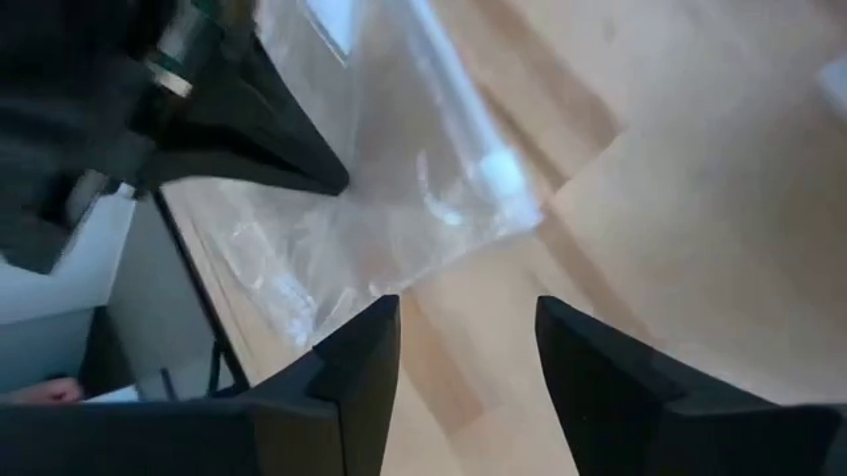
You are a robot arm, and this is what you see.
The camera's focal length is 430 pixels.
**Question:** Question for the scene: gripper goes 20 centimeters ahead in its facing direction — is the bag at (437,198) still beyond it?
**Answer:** no

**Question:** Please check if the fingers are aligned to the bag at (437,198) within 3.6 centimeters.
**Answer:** yes

